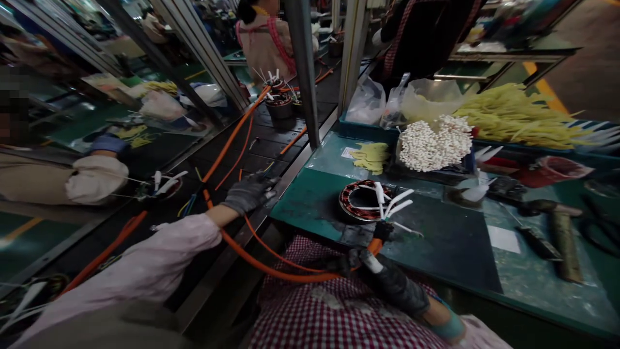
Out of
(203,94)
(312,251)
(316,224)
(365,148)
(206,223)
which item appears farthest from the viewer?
(203,94)

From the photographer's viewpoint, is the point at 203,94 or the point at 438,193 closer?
the point at 438,193

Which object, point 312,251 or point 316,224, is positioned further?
point 312,251

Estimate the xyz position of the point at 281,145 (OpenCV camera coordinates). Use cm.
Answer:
(-10.2, -15.8, 60.2)

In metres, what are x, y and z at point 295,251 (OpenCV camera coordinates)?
(-0.037, 0.311, 0.465)

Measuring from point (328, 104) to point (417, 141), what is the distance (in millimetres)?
541

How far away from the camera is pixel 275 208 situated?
1.404 ft

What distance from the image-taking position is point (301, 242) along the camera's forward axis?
485 millimetres

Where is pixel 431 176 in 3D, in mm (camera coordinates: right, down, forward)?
(356, 3, 435)

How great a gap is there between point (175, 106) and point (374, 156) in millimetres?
912

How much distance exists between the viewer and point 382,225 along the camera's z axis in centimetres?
27.6

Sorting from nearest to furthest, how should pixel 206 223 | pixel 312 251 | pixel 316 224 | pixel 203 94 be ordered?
pixel 206 223 → pixel 316 224 → pixel 312 251 → pixel 203 94

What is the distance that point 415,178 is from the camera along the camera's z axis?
1.472 ft

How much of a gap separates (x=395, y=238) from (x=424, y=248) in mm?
63

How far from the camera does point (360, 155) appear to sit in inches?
20.27

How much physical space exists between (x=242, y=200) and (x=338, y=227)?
9.93 inches

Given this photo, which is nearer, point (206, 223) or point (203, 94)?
point (206, 223)

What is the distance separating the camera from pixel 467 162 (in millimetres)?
421

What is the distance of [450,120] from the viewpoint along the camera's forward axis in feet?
1.157

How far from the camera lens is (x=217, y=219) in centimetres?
32.7

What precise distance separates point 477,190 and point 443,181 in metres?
0.071

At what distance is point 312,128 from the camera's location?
1.523ft

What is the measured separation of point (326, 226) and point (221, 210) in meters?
0.255
